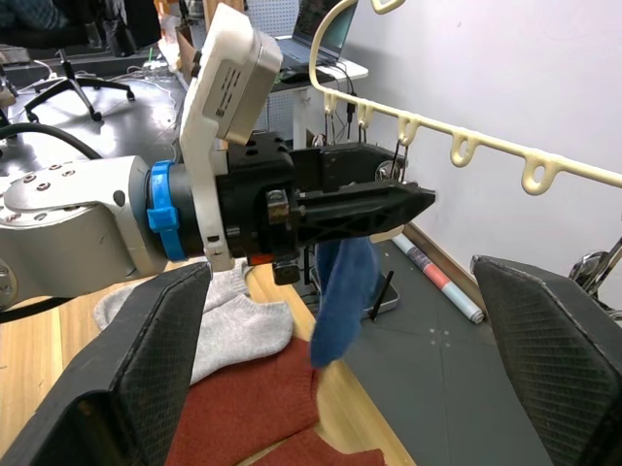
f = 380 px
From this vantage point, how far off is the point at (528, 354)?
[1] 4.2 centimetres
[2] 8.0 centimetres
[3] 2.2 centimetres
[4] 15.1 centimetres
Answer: [2]
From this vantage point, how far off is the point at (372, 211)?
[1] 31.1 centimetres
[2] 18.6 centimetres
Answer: [2]
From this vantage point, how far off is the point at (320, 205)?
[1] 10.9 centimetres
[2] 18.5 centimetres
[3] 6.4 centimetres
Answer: [2]
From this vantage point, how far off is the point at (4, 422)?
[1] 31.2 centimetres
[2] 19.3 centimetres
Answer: [1]
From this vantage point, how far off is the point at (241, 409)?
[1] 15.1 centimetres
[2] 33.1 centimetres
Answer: [2]
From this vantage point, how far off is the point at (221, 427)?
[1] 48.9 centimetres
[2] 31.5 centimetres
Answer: [2]
